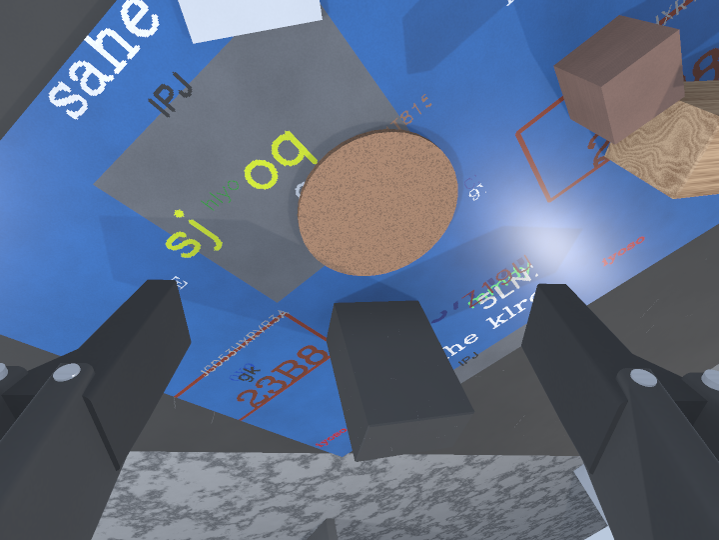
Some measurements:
[INFO] the coaster near <376, 202> rearward offset from the cube near <622, 77> (cm): 4.7
[INFO] the point at <290, 178> z distance from camera (cm): 20.4
[INFO] direct distance the box near <393, 380>–the point at <328, 293> (cm): 7.0
[INFO] the box near <393, 380> camera range (cm): 22.6
[INFO] the point at <508, 79> depth estimate (cm): 19.9
[INFO] the point at <1, 361> z distance from camera (cm): 23.5
[INFO] the cube near <622, 77>–the coaster near <376, 202> distance (cm): 12.2
